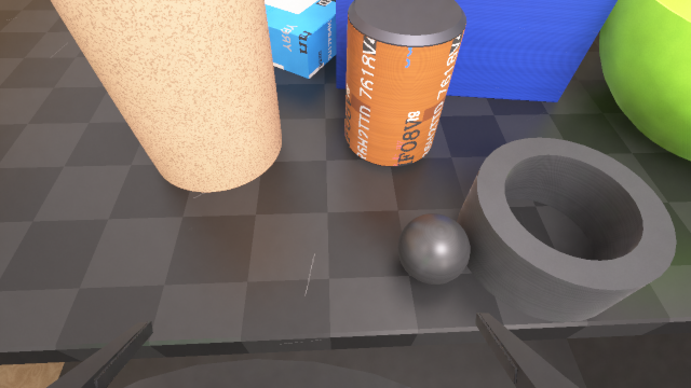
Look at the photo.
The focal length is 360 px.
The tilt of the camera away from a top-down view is 38 deg.
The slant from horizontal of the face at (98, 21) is 90 deg.
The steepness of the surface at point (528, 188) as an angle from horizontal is 90 deg.
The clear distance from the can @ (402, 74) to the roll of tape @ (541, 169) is 5 cm.
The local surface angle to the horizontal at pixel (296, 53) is 90 deg.
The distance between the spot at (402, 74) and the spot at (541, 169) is 12 cm.
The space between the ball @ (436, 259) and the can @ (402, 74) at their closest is 6 cm.
